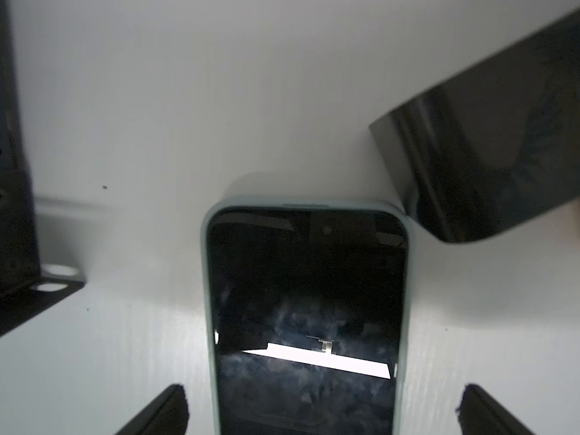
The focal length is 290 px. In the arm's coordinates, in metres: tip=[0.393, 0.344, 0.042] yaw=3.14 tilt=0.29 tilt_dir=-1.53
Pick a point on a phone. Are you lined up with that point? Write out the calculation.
Phone: at (308, 320)
Where the gripper would land: (324, 369)
Error right in the picture ≈ -0.006 m
Error up in the picture ≈ 0.019 m
Picture right, in the arm's axes = (cos(yaw), sin(yaw)) = (cos(3.14), sin(3.14)) = (-1.000, 0.002)
Picture up, in the arm's axes = (-sin(yaw), cos(yaw)) = (-0.002, -1.000)
Move = error right * picture right + error up * picture up = -0.006 * (-1.000, 0.002) + 0.019 * (-0.002, -1.000) = (0.006, -0.019) m
Target = tip + move = (0.393, 0.344) + (0.006, -0.019) = (0.399, 0.325) m
Length of the move = sqrt(0.006^2 + (-0.019)^2) = 0.01992 m
Lined up (within 0.02 m)? 0.01992 < 0.02, so yes
